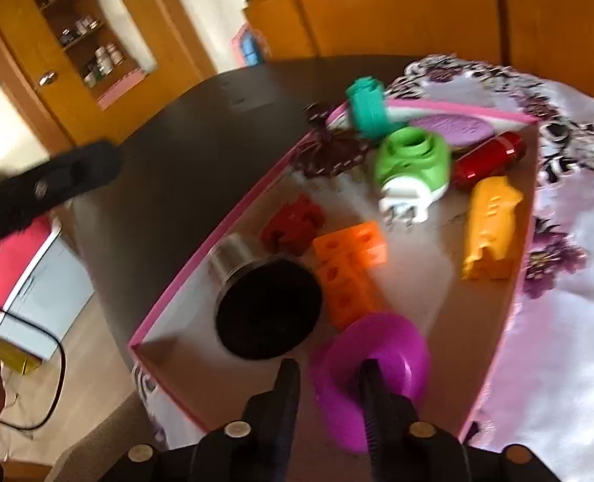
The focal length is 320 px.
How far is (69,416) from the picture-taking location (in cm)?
90.2

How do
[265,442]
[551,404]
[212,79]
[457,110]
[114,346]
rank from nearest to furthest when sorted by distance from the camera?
1. [265,442]
2. [551,404]
3. [457,110]
4. [212,79]
5. [114,346]

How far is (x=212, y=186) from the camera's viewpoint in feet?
1.137

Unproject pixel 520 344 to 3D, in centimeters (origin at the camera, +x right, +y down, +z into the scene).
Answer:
(11.6, 5.1, 13.1)

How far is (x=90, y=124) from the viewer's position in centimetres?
131.2

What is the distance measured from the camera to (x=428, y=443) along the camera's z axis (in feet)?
0.206

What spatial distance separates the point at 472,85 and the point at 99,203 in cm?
60.4

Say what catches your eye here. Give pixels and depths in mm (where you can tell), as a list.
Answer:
- red tube [491,161]: 192 mm
- purple disc [399,353]: 115 mm
- green plug adapter [412,163]: 192 mm
- pink-rimmed shallow box [231,210]
- black lid [268,305]: 164 mm
- orange block [349,273]: 168 mm

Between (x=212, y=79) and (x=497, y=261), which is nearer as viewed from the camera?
(x=497, y=261)

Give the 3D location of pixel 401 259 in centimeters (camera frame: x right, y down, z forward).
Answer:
(6.4, 1.0, 18.9)

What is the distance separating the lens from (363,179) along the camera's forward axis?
25.2cm

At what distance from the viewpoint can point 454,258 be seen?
17.5 centimetres

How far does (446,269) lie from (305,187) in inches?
5.51

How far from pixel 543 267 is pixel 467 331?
0.225 ft

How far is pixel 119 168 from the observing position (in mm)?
117

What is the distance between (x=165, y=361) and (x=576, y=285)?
273 mm

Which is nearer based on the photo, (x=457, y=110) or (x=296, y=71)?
(x=457, y=110)

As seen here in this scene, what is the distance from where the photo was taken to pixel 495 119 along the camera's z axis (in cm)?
22.1
